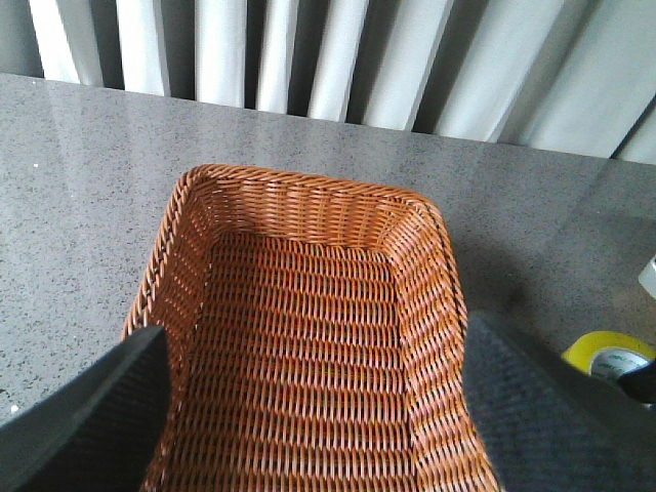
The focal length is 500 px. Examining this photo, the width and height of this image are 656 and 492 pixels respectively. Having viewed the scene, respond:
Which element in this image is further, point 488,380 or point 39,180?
point 39,180

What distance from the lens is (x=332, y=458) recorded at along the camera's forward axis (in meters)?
0.346

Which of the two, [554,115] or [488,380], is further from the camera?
[554,115]

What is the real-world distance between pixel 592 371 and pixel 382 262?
0.197m

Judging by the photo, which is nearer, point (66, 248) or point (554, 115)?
point (66, 248)

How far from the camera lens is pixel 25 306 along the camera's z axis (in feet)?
1.315

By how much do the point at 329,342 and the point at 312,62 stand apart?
0.382m

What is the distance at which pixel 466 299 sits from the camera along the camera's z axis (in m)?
0.491

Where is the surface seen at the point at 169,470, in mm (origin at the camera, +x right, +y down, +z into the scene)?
(-101, 157, 321)

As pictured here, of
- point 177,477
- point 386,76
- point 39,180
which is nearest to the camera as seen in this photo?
point 177,477

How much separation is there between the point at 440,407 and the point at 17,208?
41.0 centimetres

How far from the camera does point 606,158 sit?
73.0 cm

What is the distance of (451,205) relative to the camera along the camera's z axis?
594 mm

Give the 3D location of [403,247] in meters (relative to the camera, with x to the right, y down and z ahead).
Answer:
(0.071, 0.023, 0.479)

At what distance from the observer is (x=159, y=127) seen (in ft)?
1.953

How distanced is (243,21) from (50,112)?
244 millimetres

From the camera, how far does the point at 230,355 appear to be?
38.8cm

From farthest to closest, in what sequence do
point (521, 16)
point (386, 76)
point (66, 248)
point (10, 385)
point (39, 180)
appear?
point (386, 76)
point (521, 16)
point (39, 180)
point (66, 248)
point (10, 385)

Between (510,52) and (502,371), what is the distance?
594 millimetres

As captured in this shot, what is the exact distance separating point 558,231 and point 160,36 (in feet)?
1.703

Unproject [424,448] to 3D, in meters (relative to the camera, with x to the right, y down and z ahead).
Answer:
(0.068, 0.158, 0.355)

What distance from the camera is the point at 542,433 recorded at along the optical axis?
0.079 meters

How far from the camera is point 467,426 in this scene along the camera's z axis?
333 mm
